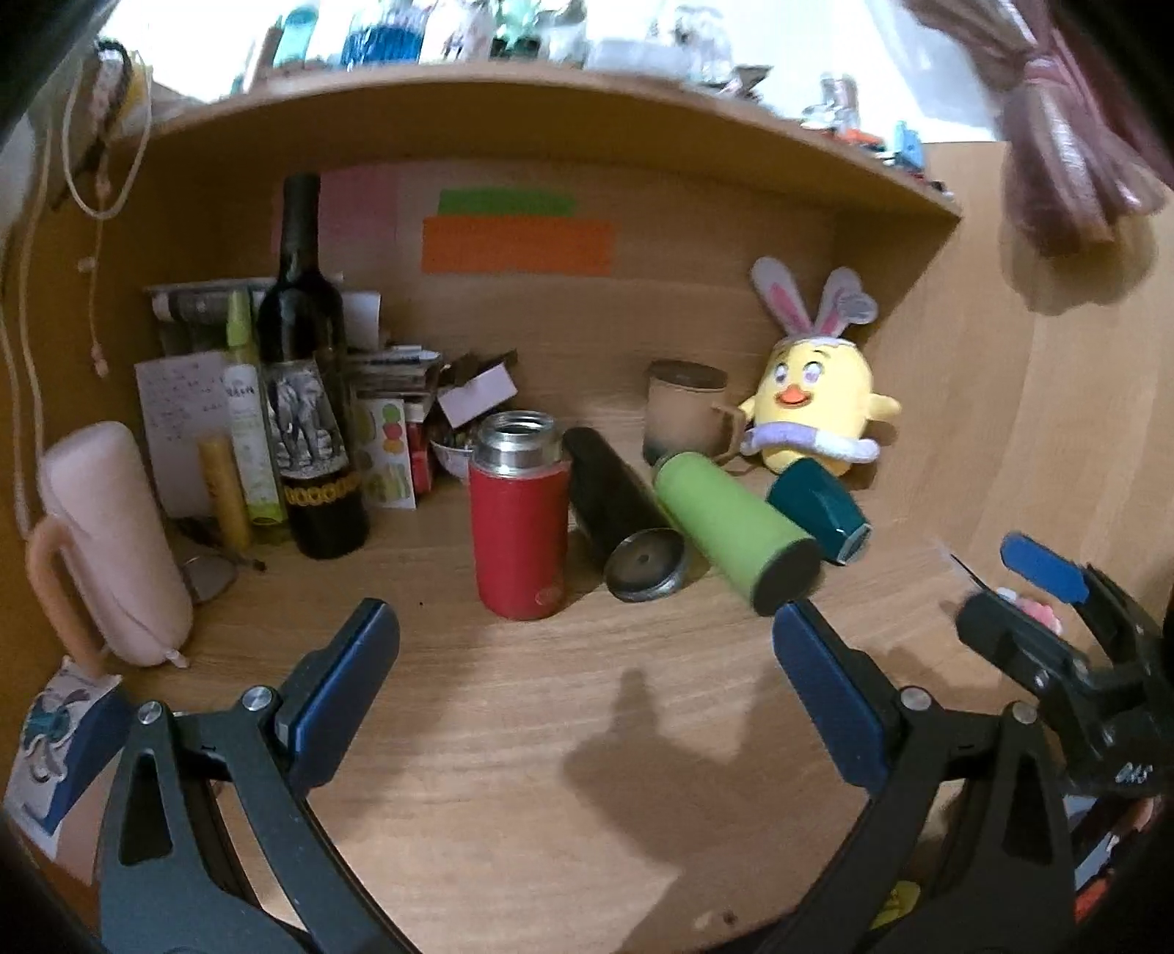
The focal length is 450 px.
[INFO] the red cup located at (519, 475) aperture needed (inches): 2
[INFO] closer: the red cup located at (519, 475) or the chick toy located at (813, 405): red cup
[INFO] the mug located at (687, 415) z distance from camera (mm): 463
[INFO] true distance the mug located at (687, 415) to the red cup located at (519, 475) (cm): 27
